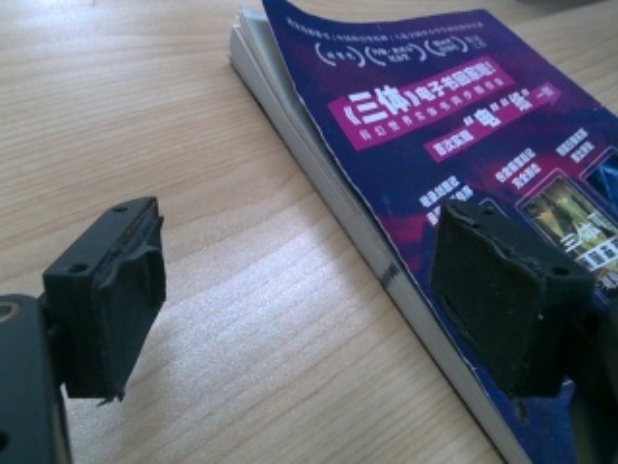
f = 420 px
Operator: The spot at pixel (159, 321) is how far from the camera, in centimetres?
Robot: 12.4
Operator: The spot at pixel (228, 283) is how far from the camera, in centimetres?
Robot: 13.6
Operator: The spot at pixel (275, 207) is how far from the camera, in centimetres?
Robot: 15.8
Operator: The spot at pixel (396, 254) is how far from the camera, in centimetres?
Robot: 14.5
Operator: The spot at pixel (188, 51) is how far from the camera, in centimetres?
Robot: 19.5
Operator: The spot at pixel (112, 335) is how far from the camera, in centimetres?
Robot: 7.1
